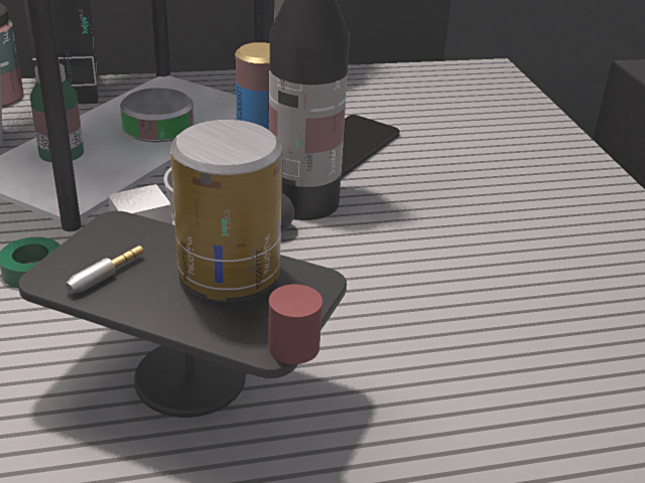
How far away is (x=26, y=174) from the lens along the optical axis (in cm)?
91.5

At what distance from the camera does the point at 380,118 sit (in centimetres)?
108.7

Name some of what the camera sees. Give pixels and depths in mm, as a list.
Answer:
- plug (99, 272): 602 mm
- can (227, 208): 549 mm
- cylinder (294, 324): 528 mm

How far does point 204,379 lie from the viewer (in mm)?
659

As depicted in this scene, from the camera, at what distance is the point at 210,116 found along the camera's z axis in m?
1.05

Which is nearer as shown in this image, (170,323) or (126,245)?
(170,323)

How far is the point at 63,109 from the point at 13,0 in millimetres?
691

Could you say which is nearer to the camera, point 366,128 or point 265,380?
point 265,380

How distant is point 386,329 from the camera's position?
2.403ft

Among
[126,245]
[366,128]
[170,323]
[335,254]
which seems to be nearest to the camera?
[170,323]

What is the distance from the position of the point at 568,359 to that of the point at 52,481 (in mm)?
417

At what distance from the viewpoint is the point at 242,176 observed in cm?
53.9

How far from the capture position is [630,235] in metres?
0.88

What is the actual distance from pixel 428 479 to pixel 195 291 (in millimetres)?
212

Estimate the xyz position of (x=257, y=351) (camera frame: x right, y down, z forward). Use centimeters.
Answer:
(-4.3, 7.2, 55.5)

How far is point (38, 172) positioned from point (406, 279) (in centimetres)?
42.0

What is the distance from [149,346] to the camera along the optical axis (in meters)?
0.70

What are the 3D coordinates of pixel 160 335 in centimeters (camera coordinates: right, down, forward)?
(-10.8, 6.3, 56.4)
